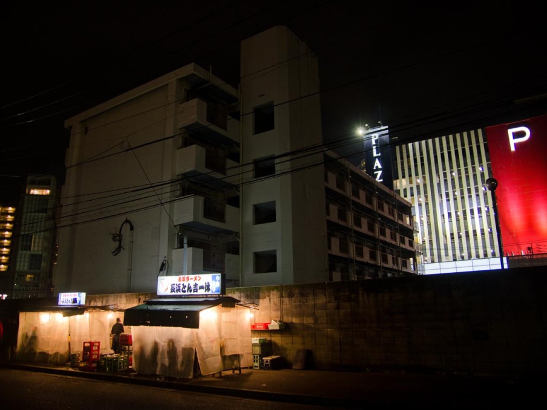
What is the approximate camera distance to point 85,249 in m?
26.8

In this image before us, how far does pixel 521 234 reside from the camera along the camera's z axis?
3914 cm

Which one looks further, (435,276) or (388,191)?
(388,191)

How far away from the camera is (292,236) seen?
74.5 feet

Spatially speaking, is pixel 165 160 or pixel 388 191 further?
pixel 388 191

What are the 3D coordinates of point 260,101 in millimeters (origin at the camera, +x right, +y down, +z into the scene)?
(-875, -6896, 25627)

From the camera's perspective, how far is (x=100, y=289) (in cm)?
2498

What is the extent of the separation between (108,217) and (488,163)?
241 feet

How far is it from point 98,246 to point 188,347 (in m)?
16.2

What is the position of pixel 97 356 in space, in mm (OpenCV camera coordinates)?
(-7272, 6266, 15740)

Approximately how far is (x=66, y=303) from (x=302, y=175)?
1521 cm

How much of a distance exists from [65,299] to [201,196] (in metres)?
8.84

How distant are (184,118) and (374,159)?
85.2 ft

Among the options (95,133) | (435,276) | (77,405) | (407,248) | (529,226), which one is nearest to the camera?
(77,405)

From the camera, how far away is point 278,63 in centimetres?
2543

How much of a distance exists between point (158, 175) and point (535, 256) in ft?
103

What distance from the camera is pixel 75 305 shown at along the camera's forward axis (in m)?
17.6

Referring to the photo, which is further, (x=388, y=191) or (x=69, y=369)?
(x=388, y=191)

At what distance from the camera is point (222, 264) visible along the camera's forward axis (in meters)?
25.1

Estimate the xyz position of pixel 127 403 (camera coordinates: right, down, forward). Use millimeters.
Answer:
(-3630, 4954, 9503)

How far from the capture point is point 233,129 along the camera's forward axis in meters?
26.0

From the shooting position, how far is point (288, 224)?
75.1 feet

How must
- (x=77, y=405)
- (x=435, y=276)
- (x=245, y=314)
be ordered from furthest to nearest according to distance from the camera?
(x=245, y=314)
(x=435, y=276)
(x=77, y=405)
